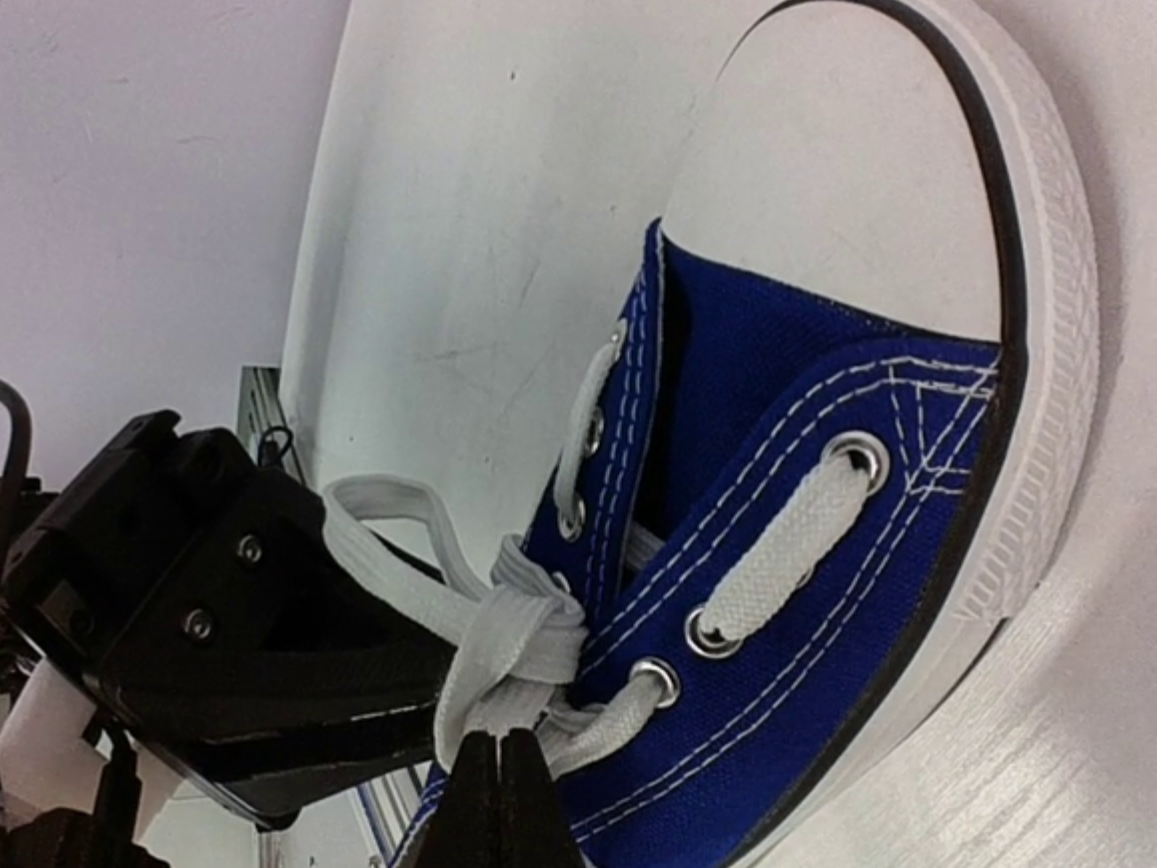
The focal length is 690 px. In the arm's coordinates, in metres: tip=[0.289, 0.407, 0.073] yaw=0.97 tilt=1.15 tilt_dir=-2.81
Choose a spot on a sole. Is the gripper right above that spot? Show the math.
Sole: pixel (1048, 325)
Spot straight below the gripper: (620, 725)
Offset right in the image ≈ 0.061 m
Offset up in the image ≈ 0.058 m
Image right, in the arm's axes = (cos(yaw), sin(yaw)) = (cos(0.97), sin(0.97)) = (0.565, 0.825)
Image up, in the arm's axes = (-sin(yaw), cos(yaw)) = (-0.825, 0.565)
Move = offset right · image right + offset up · image up = 0.061 · (0.565, 0.825) + 0.058 · (-0.825, 0.565) = (-0.013, 0.083) m
Goal = tip + move = (0.289, 0.407) + (-0.013, 0.083) = (0.276, 0.490) m
Length of the move = √((-0.013)² + 0.083²) = 0.084 m
Lined up (within 0.02 m)? 0.084 ≥ 0.02, so no
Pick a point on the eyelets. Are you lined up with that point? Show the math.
Eyelets: pixel (698, 637)
Spot straight below the gripper: (620, 725)
Offset right in the image ≈ 0.013 m
Offset up in the image ≈ 0.017 m
Image right, in the arm's axes = (cos(yaw), sin(yaw)) = (cos(0.97), sin(0.97)) = (0.565, 0.825)
Image up, in the arm's axes = (-sin(yaw), cos(yaw)) = (-0.825, 0.565)
Move = offset right · image right + offset up · image up = 0.013 · (0.565, 0.825) + 0.017 · (-0.825, 0.565) = (-0.007, 0.020) m
Goal = tip + move = (0.289, 0.407) + (-0.007, 0.020) = (0.282, 0.427) m
Length of the move = √((-0.007)² + 0.020²) = 0.021 m
Lined up (within 0.02 m)? 0.021 ≥ 0.02, so no
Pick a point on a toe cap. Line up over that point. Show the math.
Toe cap: pixel (880, 145)
Spot straight below the gripper: (620, 725)
Offset right in the image ≈ 0.046 m
Offset up in the image ≈ 0.084 m
Image right, in the arm's axes = (cos(yaw), sin(yaw)) = (cos(0.97), sin(0.97)) = (0.565, 0.825)
Image up, in the arm's axes = (-sin(yaw), cos(yaw)) = (-0.825, 0.565)
Move = offset right · image right + offset up · image up = 0.046 · (0.565, 0.825) + 0.084 · (-0.825, 0.565) = (-0.043, 0.085) m
Goal = tip + move = (0.289, 0.407) + (-0.043, 0.085) = (0.246, 0.492) m
Length of the move = √((-0.043)² + 0.085²) = 0.095 m
Lined up to begin with (within 0.02 m)? 0.095 ≥ 0.02, so no
